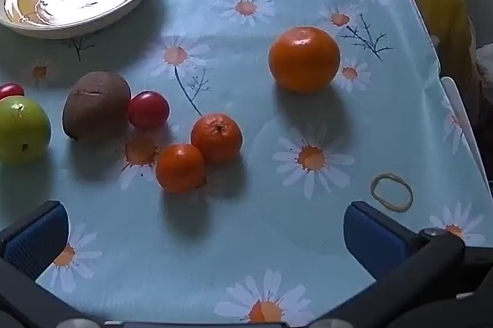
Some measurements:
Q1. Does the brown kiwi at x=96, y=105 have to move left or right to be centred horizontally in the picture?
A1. right

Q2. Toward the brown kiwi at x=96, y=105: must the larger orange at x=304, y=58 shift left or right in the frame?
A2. left

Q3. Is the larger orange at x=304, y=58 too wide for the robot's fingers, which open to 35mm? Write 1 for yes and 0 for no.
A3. 1

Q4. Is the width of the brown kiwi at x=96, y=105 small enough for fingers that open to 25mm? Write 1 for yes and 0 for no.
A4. 0

